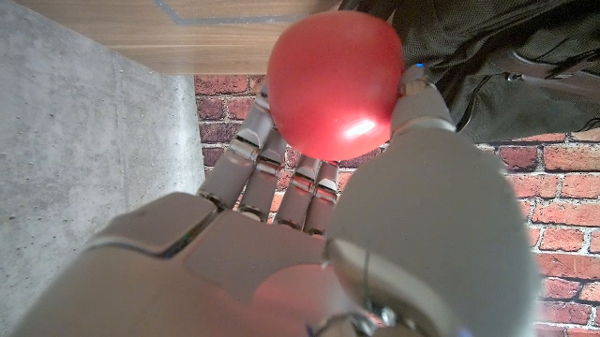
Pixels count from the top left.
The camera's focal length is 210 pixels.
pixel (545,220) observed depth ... 56.5 cm
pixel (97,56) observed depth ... 43.6 cm
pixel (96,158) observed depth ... 44.0 cm
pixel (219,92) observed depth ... 64.0 cm
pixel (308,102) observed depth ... 9.7 cm
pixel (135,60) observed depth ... 51.7 cm
